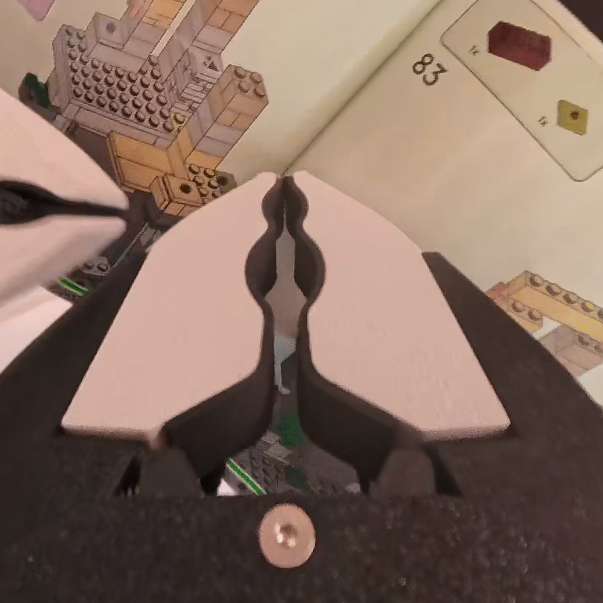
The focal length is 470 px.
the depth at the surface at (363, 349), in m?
0.08 m
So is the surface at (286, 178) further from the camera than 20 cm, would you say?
No
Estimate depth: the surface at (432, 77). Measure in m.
0.11 m
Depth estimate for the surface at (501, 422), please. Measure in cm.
7 cm
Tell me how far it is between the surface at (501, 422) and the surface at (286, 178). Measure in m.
0.08 m
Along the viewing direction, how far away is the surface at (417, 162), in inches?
5 in
